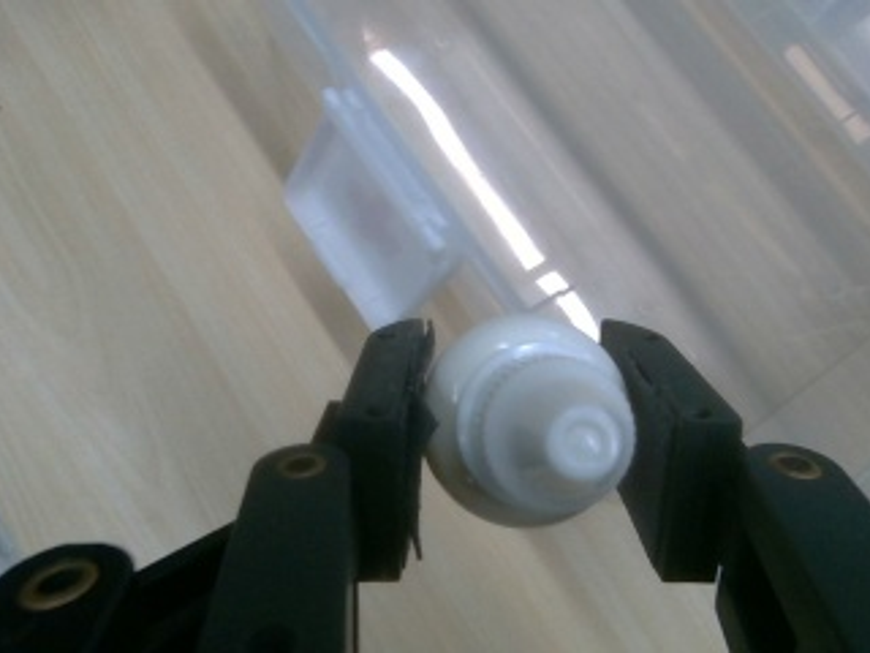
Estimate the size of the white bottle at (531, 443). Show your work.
Actual size ≈ 2.8 cm
Edge pixels: (531, 316), (531, 523)
Size in pixels = 523 − 316 = 207 px
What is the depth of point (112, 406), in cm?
25.7
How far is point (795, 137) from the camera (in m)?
0.293
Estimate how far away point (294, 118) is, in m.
0.284
